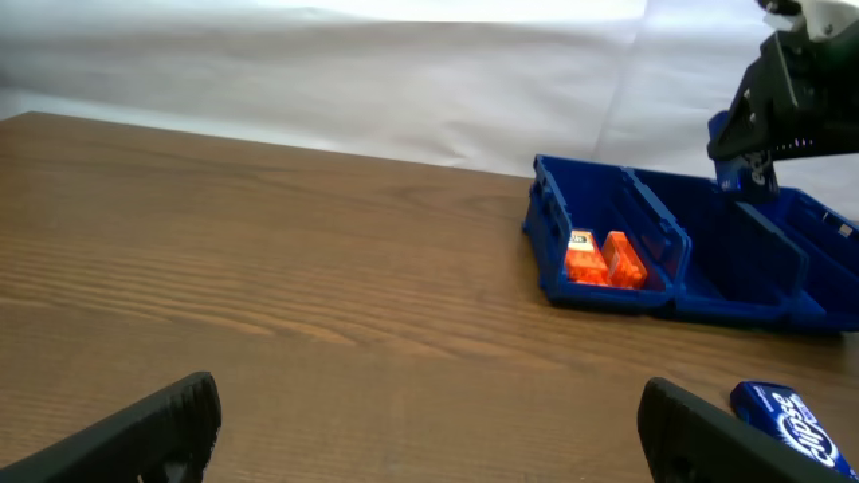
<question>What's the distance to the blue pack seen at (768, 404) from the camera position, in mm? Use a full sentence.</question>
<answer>The range from the camera to the blue pack seen at (768, 404) is 284 millimetres.</answer>
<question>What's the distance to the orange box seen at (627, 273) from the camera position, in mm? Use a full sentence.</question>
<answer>The range from the camera to the orange box seen at (627, 273) is 369 millimetres.</answer>
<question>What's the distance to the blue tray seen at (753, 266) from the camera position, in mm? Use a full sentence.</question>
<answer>The range from the camera to the blue tray seen at (753, 266) is 389 millimetres.</answer>
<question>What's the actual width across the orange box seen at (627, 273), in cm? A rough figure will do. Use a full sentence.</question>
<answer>Measured across, the orange box seen at (627, 273) comes to 3 centimetres.</answer>
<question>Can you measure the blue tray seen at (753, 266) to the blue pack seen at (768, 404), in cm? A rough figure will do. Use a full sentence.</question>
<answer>From the blue tray seen at (753, 266) to the blue pack seen at (768, 404) it is 15 centimetres.</answer>
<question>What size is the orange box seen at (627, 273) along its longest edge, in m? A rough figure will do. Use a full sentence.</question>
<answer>A ruler laid along the orange box seen at (627, 273) would read about 0.05 metres.</answer>
